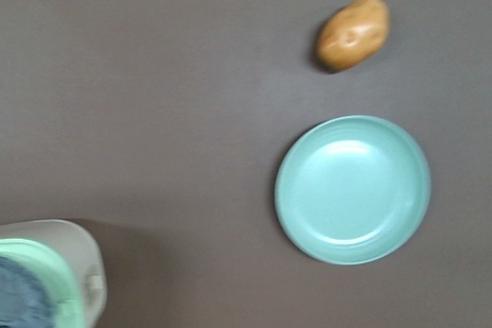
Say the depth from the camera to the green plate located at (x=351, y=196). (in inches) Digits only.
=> 22.0
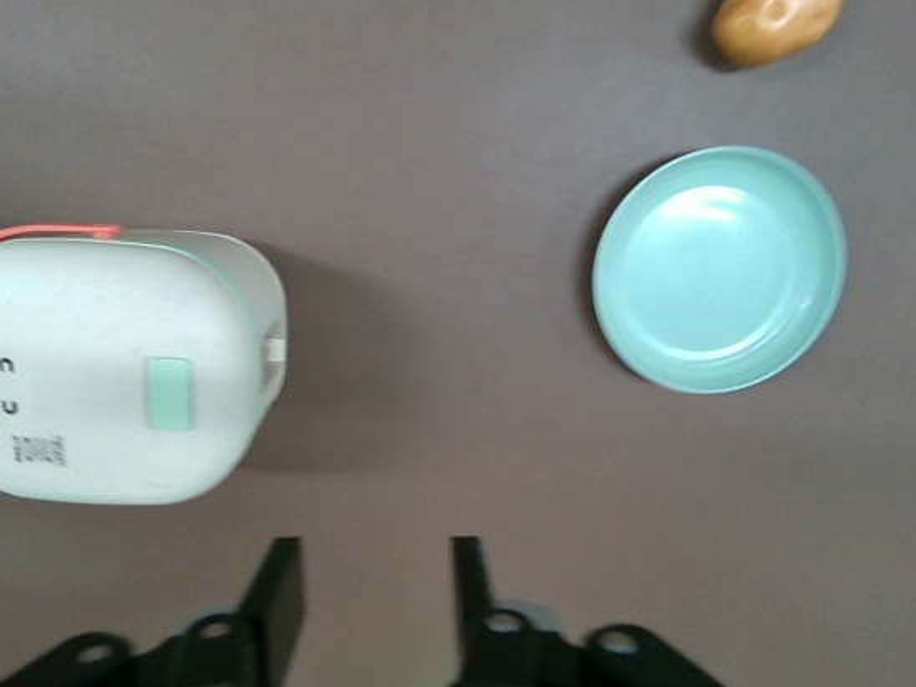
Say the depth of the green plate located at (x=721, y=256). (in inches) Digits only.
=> 20.5
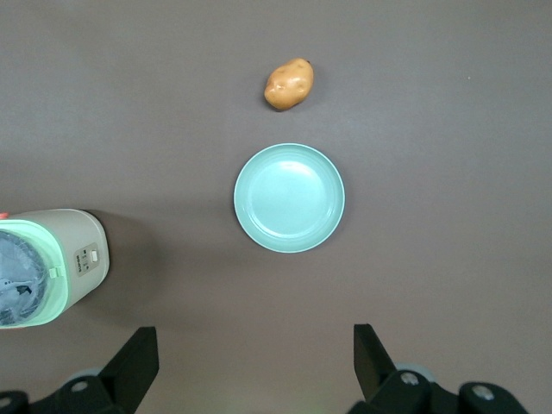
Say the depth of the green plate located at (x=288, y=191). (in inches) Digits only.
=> 23.9
